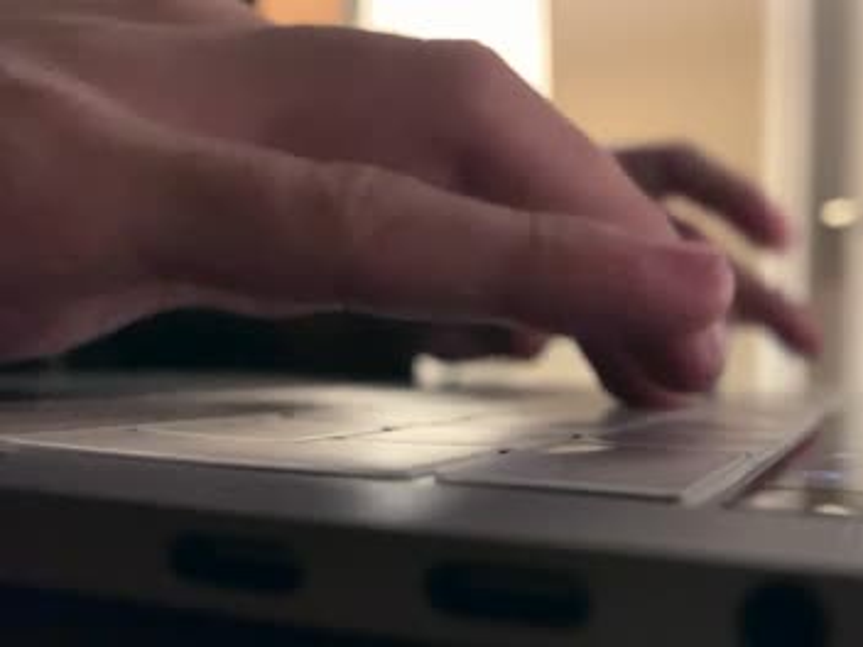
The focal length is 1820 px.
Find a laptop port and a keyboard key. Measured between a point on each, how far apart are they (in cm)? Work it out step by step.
Laptop port: pixel (508, 594), depth ≈ 9.2 cm
Keyboard key: pixel (606, 471), depth ≈ 10.9 cm
Gap in the image plane ≈ 0.7 cm
Depth gap = 10.9 - 9.2 = 1.7 cm
Distance = √(gap in the image plane² + depth gap²) = √(0.7² + 1.7²) = 1.8 cm
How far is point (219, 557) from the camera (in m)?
0.099
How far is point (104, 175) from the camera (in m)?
0.130
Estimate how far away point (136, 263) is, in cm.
13.2
